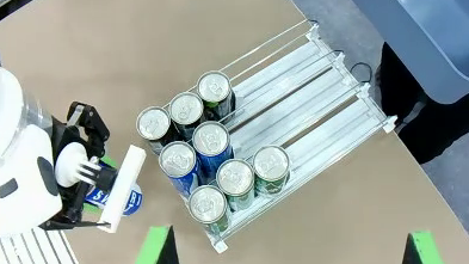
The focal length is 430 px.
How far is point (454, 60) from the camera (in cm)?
55.1
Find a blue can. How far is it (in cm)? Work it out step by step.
Pixel: (213, 145)
Opposite edges: (197, 155), (230, 147)
Apparent size = √((230 − 197)² + (155 − 147)²) = 34 px
True size ≈ 4.8 cm
Distance = focal length × true size / apparent size = 430 × 4.8 / 34 = 60.7 cm
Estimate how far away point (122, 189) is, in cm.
33.7
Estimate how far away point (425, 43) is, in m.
0.475
